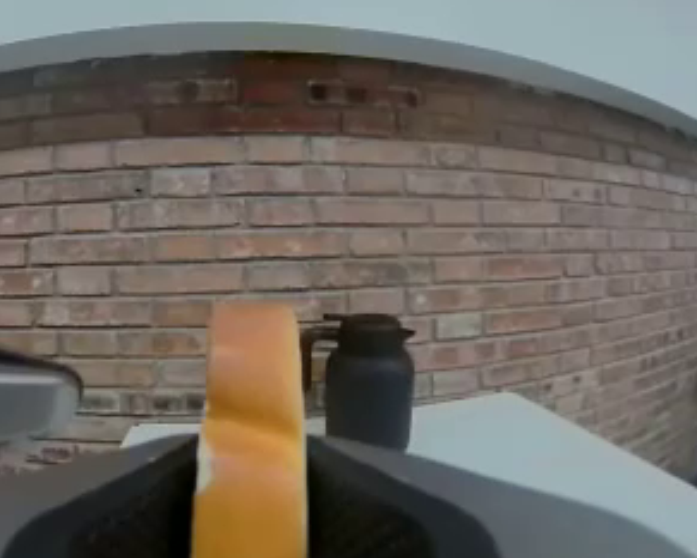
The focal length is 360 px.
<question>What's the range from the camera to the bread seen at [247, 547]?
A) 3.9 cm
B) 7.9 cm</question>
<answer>B</answer>
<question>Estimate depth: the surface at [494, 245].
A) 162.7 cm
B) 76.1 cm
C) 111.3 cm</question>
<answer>B</answer>
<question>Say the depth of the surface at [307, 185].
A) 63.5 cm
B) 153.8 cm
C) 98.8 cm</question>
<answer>A</answer>
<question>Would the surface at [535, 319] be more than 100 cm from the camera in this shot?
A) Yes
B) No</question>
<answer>B</answer>
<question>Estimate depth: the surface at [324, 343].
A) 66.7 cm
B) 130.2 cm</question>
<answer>A</answer>
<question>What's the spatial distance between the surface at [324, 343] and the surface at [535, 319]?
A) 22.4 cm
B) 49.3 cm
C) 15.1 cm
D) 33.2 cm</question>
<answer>B</answer>
